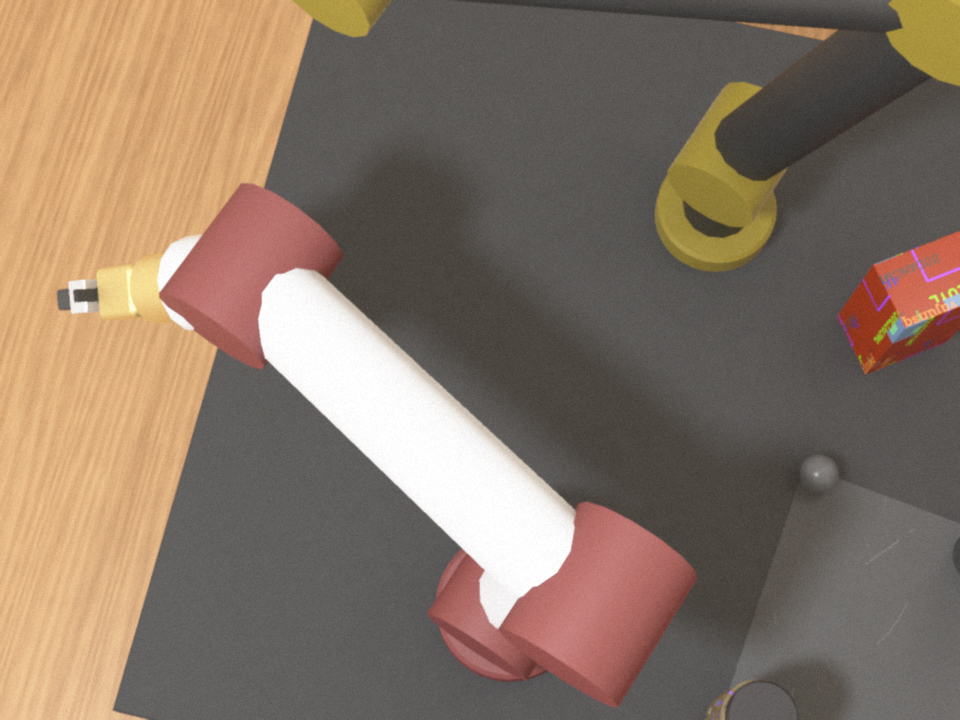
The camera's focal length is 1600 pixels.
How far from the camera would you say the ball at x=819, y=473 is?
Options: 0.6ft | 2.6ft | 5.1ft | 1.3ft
5.1ft
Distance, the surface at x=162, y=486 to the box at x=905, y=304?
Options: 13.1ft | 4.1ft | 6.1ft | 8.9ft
4.1ft
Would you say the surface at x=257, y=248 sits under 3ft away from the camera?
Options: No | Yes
No
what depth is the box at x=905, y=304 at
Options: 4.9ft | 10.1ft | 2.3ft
4.9ft
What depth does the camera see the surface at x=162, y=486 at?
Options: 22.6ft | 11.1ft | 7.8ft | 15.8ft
7.8ft
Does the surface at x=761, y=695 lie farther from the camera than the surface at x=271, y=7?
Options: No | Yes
No
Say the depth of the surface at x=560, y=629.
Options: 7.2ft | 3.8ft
3.8ft
